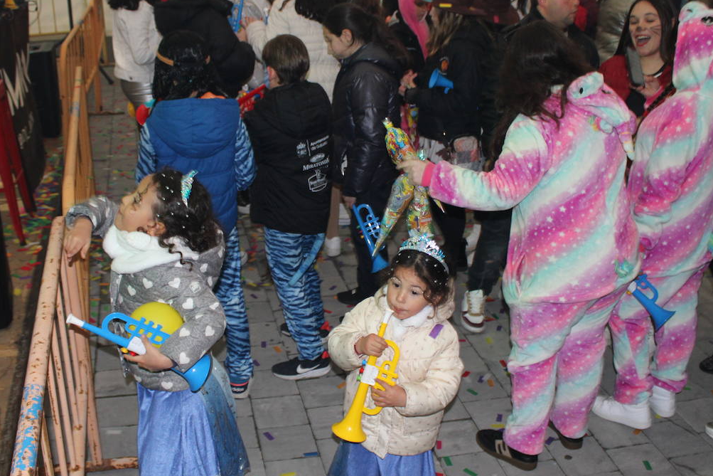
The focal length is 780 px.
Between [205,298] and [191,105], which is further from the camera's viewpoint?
[191,105]

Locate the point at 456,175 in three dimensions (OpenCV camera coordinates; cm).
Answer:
(42, -26, 327)

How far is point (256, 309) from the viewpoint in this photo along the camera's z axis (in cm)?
525

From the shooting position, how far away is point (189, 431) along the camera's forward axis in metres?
2.98

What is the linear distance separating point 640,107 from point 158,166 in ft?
8.48

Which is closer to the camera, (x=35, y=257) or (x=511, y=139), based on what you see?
(x=511, y=139)

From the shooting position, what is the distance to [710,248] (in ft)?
13.2

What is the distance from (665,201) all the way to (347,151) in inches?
68.8

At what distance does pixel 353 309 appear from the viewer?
3.13m

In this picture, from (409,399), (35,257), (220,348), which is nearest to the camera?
(409,399)

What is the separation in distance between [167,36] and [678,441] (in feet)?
10.8

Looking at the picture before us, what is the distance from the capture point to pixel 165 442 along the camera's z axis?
2.97 metres

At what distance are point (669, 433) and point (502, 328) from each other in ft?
4.17

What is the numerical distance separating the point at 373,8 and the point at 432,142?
3.95ft

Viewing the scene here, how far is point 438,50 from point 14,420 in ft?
10.6

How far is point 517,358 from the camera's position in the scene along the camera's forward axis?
12.0ft

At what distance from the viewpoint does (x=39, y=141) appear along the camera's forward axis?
764 centimetres

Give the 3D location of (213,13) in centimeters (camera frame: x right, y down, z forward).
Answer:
(-106, -165, 571)

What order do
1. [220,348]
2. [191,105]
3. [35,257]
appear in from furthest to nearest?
1. [35,257]
2. [220,348]
3. [191,105]

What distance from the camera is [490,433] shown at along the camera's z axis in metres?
3.98

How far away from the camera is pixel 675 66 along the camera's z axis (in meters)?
3.70

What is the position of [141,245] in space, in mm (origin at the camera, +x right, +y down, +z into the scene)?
(-785, 26, 2831)
